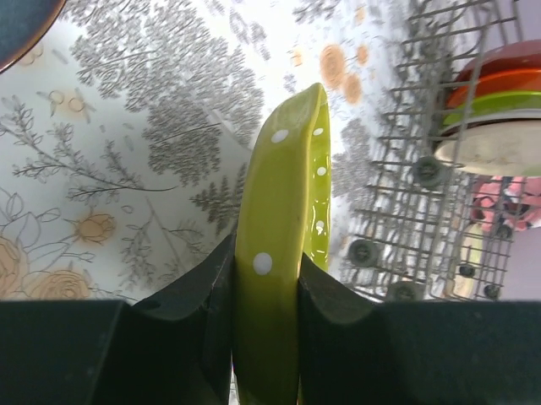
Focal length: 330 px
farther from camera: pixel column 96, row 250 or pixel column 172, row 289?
pixel column 96, row 250
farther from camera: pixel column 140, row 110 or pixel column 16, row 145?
pixel column 140, row 110
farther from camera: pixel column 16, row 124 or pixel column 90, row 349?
pixel column 16, row 124
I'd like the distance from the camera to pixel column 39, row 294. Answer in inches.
6.8 in
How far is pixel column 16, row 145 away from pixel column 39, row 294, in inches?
3.1 in
